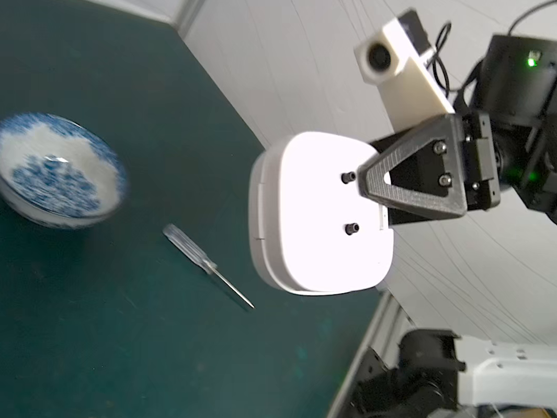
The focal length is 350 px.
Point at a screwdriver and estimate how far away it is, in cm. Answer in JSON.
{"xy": [172, 230], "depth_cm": 43.0}
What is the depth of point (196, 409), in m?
0.335
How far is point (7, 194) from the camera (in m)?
0.277
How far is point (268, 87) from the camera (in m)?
0.738
